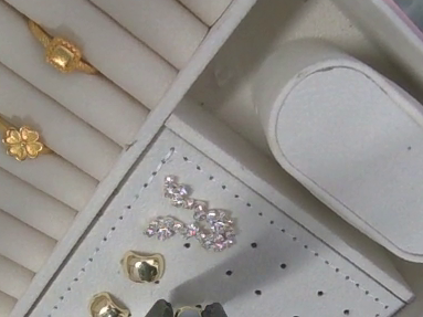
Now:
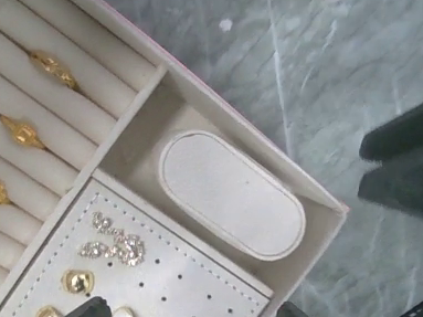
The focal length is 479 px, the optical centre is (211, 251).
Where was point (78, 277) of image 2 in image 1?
[145, 262]
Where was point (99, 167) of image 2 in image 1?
[177, 111]
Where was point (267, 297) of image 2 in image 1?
[403, 300]
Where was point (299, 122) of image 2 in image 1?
out of view
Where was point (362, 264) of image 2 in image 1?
out of view
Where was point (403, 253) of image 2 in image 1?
out of view
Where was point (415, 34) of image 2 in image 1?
out of view
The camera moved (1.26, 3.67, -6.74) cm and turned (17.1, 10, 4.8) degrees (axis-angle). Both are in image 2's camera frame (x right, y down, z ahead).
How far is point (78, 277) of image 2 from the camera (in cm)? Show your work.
In image 1: (145, 262)
Lens distortion: small
Without the rotation = (145, 262) rotated by (-17.1, -10, -4.8) degrees = (58, 424)
Shift in y = 424 - 277 = 147 px
Pixels from centre = 424 - 251 = 173 px
Depth = (focal length × move down - pixels from centre × move ahead) / shift = (479 × 3.67 - 173 × (-6.74)) / 147 = (1757.93 - (-1166.02)) / 147 = 2923.95 / 147 = 19.9 cm
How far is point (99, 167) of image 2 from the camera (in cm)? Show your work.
In image 1: (177, 111)
Lens distortion: small
Without the rotation = (177, 111) rotated by (-17.1, -10, -4.8) degrees = (88, 263)
Shift in y = 263 - 167 = 96 px
Pixels from centre = 263 - 251 = 12 px
Depth = (focal length × move down - pixels from centre × move ahead) / shift = (479 × 3.67 - 12 × (-6.74)) / 96 = (1757.93 - (-80.88)) / 96 = 1838.81 / 96 = 19.2 cm
